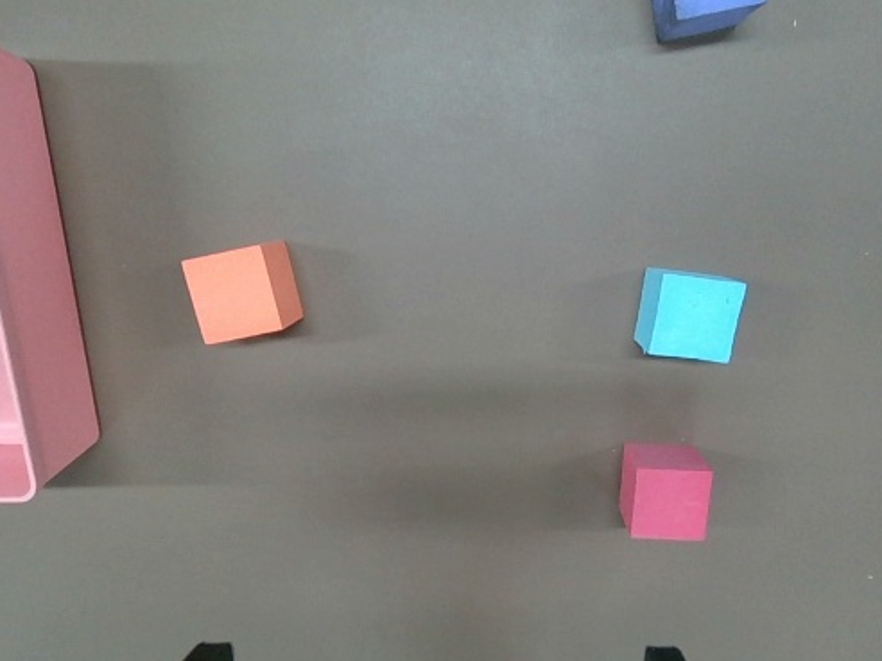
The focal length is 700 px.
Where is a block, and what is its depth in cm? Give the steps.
Position in the image: (242, 289)
Edges: (194, 303), (294, 282)
Span in pixels = sqrt((294 - 194)^2 + (303 - 282)^2) = 102 px
Real span ≈ 7.4 cm
Distance from the camera = focal length * real span / span in pixels = 700 * 7.4 / 102 = 50.8 cm
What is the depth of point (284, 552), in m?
0.614
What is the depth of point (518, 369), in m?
0.568
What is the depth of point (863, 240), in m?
0.537
